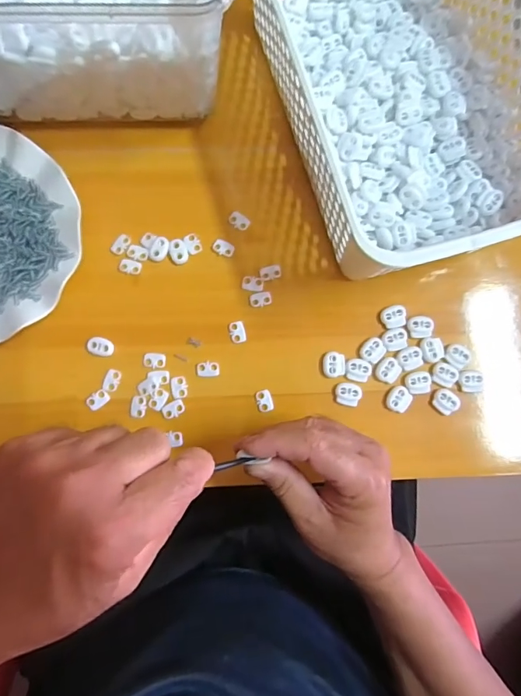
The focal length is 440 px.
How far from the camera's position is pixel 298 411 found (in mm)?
374

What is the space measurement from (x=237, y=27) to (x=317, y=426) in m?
0.38

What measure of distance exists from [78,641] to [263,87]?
0.53 m

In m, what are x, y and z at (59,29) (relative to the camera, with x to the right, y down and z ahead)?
(-0.140, -0.221, 0.303)

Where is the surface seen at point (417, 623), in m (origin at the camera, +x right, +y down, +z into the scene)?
(0.106, 0.187, 0.295)

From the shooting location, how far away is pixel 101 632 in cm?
39.1

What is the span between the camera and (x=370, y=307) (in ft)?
1.26

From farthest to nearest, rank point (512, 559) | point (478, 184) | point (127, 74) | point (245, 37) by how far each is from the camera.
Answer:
1. point (512, 559)
2. point (245, 37)
3. point (478, 184)
4. point (127, 74)

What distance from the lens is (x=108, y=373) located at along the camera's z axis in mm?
372

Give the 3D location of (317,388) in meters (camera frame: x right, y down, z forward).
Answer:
(0.049, 0.035, 0.376)

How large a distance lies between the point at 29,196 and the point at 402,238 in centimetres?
31.7

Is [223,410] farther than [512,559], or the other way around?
[512,559]

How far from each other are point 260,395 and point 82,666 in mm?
286

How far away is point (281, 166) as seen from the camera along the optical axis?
0.40m

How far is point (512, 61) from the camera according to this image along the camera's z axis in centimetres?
35.7

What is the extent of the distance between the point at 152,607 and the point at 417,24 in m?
0.56

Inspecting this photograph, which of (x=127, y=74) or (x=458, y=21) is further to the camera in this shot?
(x=458, y=21)

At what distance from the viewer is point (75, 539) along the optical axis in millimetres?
171

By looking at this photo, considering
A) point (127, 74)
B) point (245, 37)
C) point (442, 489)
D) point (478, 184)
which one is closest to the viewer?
point (127, 74)

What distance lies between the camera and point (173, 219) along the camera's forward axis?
391mm

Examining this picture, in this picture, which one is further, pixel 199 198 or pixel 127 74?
pixel 199 198

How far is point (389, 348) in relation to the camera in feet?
1.23

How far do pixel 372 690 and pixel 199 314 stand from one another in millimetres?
341
